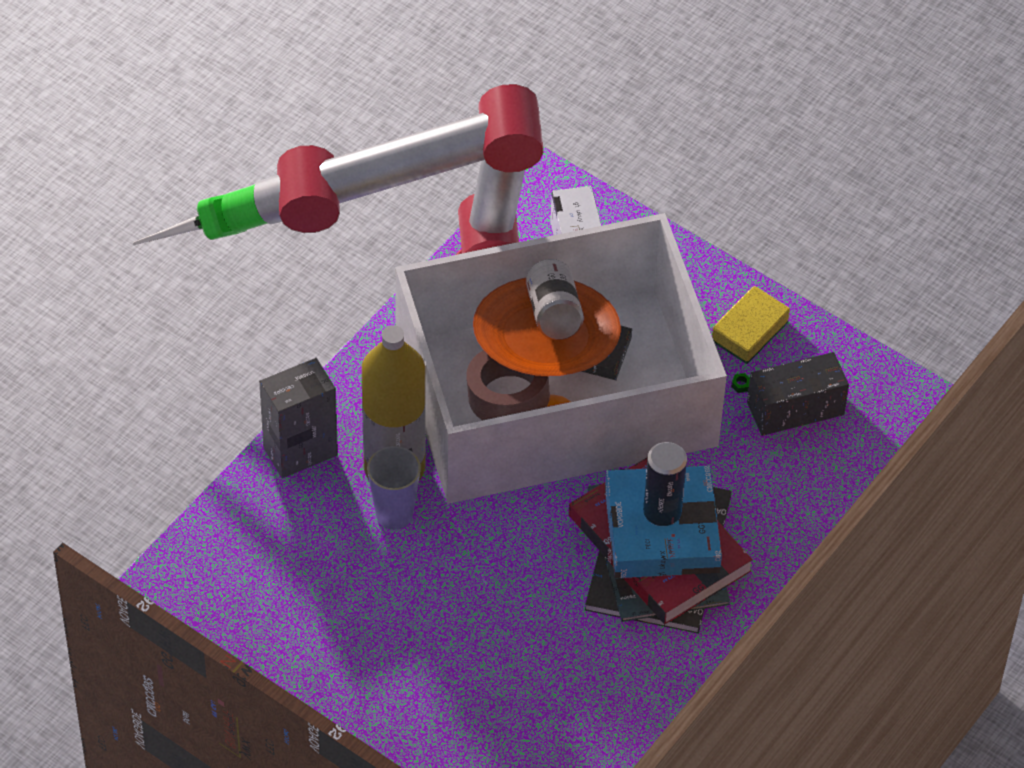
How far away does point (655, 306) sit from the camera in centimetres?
527.3

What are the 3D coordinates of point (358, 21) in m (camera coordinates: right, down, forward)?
(-0.279, -0.659, 6.522)

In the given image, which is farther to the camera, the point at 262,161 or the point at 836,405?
the point at 262,161

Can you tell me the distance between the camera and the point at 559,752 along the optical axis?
4.827 m

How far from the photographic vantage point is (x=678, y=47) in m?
6.500

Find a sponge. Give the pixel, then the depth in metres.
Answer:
[750, 324], 5.218 metres

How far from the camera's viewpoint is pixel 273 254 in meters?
6.201

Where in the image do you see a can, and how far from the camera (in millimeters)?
[554, 299], 5014 millimeters

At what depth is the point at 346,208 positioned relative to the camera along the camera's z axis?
6.264 meters

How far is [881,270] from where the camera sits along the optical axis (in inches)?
244.35

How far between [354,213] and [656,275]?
1123mm

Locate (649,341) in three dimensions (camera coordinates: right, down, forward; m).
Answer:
(0.201, -0.062, 5.235)

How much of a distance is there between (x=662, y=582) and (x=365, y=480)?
46.3 centimetres

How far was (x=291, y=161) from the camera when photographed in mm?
5015

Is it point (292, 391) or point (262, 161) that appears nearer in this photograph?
point (292, 391)

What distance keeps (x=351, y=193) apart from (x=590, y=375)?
46.2 centimetres

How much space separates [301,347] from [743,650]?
1.925 meters

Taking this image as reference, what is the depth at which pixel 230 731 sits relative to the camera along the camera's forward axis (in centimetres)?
482.0
